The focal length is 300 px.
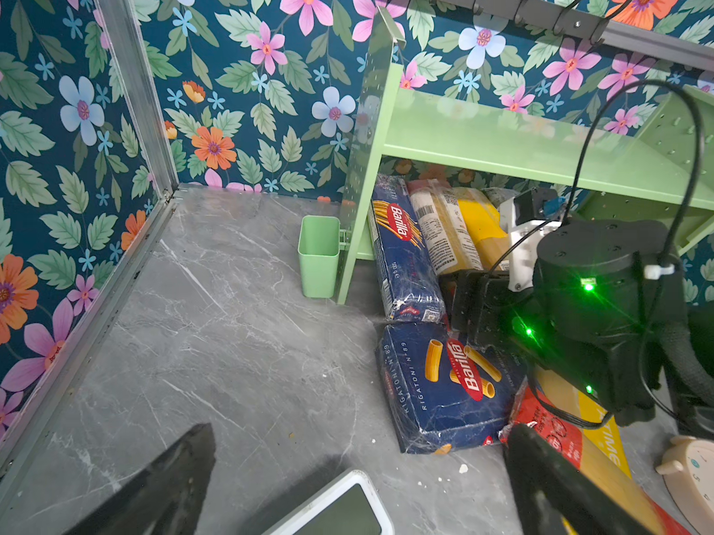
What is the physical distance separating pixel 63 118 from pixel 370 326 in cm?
52.1

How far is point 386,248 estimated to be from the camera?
38.7cm

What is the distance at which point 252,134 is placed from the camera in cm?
63.2

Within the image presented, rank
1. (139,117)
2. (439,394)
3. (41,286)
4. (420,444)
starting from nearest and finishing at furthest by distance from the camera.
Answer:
(420,444) < (439,394) < (41,286) < (139,117)

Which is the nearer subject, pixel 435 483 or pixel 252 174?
pixel 435 483

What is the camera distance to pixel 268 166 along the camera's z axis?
680 millimetres

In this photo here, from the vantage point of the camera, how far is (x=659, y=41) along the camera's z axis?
1.712 ft

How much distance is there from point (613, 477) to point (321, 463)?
1.113 feet

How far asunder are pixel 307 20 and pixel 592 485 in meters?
0.64

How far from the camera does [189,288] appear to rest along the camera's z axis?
0.49 m

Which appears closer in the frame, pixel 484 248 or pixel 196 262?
pixel 484 248

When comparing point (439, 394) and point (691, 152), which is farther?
point (691, 152)

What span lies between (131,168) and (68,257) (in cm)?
21.3

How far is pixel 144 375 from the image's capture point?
0.39 m

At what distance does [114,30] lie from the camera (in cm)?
48.5

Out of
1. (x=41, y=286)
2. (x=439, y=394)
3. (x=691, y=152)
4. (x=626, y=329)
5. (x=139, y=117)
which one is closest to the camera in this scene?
(x=626, y=329)

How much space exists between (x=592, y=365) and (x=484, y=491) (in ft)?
0.83

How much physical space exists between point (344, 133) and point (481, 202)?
1.043ft

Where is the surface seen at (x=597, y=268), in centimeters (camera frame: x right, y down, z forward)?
(14.3, 0.0, 17.5)

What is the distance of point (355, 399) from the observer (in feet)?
1.36

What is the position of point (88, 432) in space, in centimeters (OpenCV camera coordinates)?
(-30.2, 17.4, 34.0)

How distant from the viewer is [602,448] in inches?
15.67

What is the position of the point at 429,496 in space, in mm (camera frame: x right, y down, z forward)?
(86, 255, 352)
